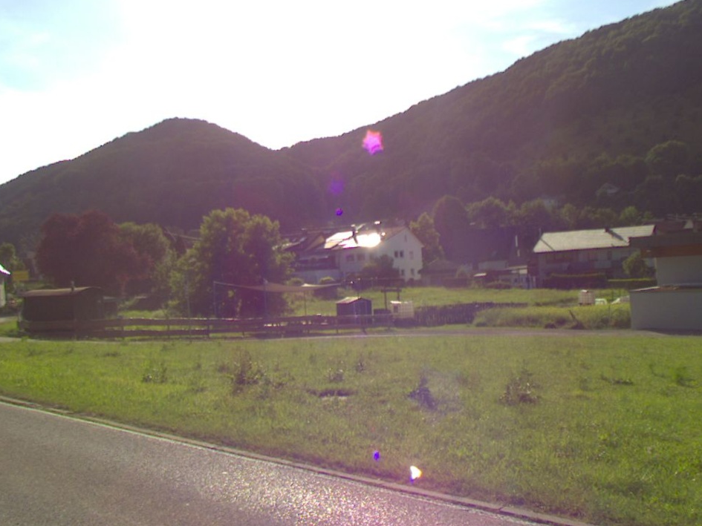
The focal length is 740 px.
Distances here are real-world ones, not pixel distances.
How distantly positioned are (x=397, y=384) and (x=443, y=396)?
1.52 m

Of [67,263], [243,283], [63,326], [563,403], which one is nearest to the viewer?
[563,403]

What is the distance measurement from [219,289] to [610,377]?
141ft

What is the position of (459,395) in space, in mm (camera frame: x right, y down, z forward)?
(1664, 1991, 11389)

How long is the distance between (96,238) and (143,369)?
5935 cm

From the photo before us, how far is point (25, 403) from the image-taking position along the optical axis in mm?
9600

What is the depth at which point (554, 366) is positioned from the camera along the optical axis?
1818cm

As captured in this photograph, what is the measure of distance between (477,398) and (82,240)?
222ft

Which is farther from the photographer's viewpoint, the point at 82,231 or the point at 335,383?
the point at 82,231

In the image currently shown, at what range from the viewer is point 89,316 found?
32.5m

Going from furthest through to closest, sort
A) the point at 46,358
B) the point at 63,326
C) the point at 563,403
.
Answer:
the point at 63,326 > the point at 46,358 > the point at 563,403

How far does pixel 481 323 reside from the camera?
147 ft

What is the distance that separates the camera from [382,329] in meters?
41.2

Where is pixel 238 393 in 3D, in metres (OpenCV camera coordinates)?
(-1.75, 1.99, 11.54)

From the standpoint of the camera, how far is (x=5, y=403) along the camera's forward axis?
9.63m

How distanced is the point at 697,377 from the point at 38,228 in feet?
236

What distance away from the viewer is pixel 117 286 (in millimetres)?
74182

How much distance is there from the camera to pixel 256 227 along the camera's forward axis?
5916 cm

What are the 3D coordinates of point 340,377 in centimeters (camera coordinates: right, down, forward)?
(-19, 194, 1283)

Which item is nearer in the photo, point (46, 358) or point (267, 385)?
point (267, 385)

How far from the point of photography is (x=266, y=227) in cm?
6163

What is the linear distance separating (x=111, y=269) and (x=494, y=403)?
67.2 metres

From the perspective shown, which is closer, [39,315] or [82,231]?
[39,315]
